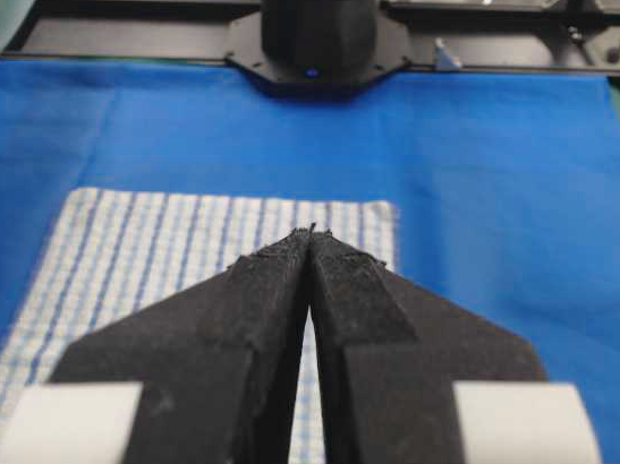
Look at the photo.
How far from the camera would you say the spot at pixel (578,77) is?
1: 6.7 inches
2: 13.1 inches
3: 25.8 inches
4: 50.8 inches
3
The spot at pixel (401,179) and the spot at pixel (39,15): which one is nearer to the camera?
1: the spot at pixel (39,15)
2: the spot at pixel (401,179)
2
So is the spot at pixel (362,218) further from the camera than 9 inches, would you say?
1: Yes
2: No
1
Let me know the depth of the towel at (178,261).
1: 19.3 inches
2: 29.1 inches
1
Give me the depth of the spot at pixel (192,153).
1: 22.8 inches
2: 13.9 inches
1
Estimate, in the real 3D scene, the distance from the spot at pixel (192,153) to the spot at pixel (206,108).
1: 5.0 inches
2: 10.2 inches
3: 2.4 inches
4: 21.1 inches
3
What's the camera depth reading for the spot at pixel (206,108)?
1: 2.9 inches
2: 24.5 inches
3: 5.9 inches
4: 12.0 inches
2
Quick one: depth of the spot at pixel (304,17)?
1: 13.6 inches
2: 23.8 inches
3: 41.5 inches
2
